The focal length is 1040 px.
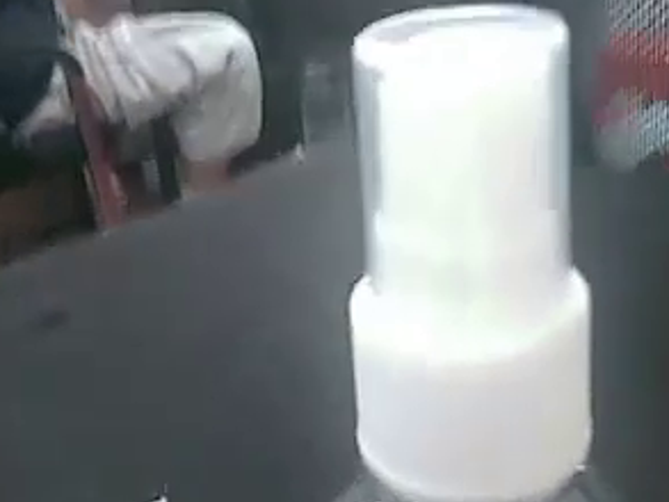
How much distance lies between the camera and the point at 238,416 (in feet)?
1.070

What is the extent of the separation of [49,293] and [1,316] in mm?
24

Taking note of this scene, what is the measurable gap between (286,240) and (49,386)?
14.5 centimetres

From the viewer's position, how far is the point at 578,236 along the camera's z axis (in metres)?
0.441

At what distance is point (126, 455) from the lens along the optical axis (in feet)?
1.016

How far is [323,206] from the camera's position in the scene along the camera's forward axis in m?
0.499

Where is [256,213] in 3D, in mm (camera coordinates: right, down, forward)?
(-37, -18, 499)

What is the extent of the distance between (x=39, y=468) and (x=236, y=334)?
0.321ft

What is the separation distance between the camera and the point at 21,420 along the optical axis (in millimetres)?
333

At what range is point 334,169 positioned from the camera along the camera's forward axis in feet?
1.807

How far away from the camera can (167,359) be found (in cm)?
36.5

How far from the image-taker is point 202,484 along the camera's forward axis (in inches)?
11.54

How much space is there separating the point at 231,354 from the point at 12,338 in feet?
0.295

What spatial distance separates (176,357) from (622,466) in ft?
0.520

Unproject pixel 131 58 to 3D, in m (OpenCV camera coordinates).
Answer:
(-0.297, -0.280, 1.535)

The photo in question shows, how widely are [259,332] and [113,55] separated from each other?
1.224 m

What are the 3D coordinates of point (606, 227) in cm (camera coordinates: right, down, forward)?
(11.5, -1.0, 45.0)

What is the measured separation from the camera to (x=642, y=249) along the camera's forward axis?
16.68 inches
